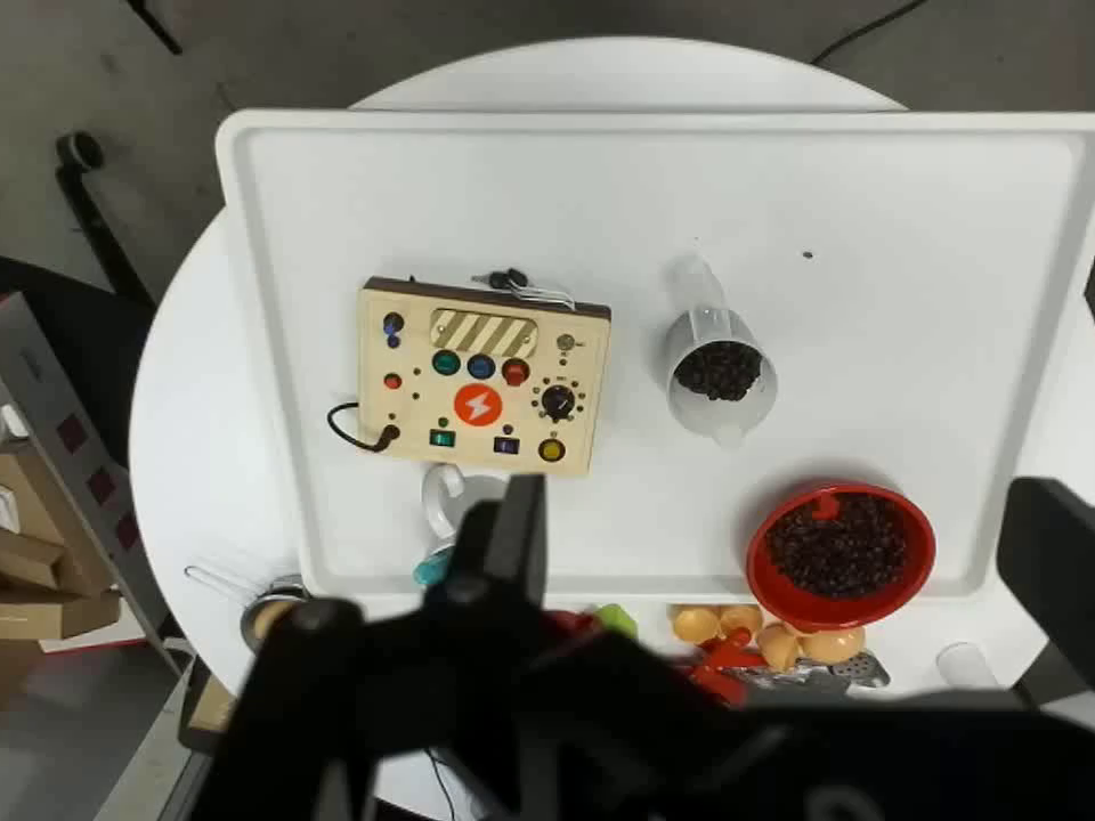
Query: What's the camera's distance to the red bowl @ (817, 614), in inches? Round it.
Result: 31 inches
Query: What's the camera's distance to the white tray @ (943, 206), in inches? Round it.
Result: 25 inches
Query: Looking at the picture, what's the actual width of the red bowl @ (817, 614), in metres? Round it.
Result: 0.17 metres
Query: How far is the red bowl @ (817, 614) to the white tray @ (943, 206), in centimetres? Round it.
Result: 39 centimetres
